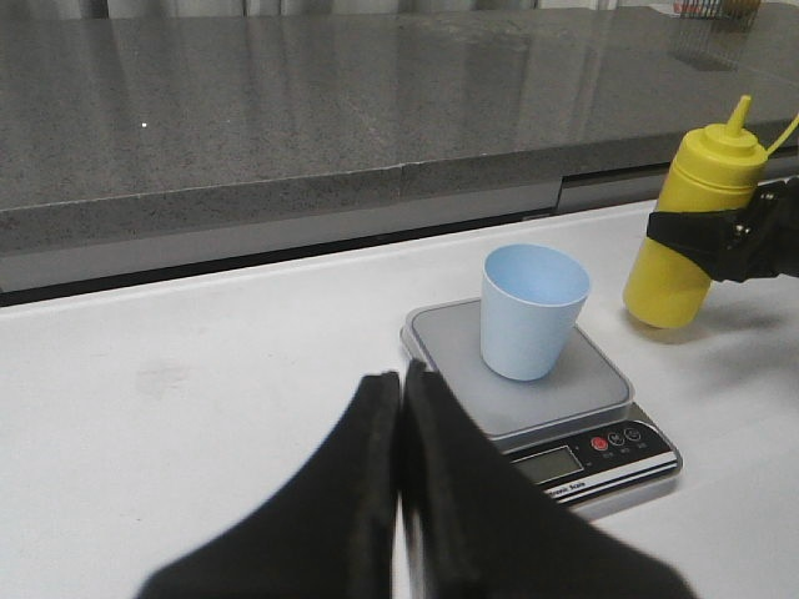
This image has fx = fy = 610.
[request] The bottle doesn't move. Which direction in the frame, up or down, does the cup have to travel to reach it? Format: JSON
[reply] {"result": "up"}
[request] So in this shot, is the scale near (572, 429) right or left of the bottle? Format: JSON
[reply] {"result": "left"}
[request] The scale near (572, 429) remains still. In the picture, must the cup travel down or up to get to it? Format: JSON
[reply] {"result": "down"}
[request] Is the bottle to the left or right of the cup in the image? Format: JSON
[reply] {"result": "right"}
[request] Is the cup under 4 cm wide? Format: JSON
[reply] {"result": false}
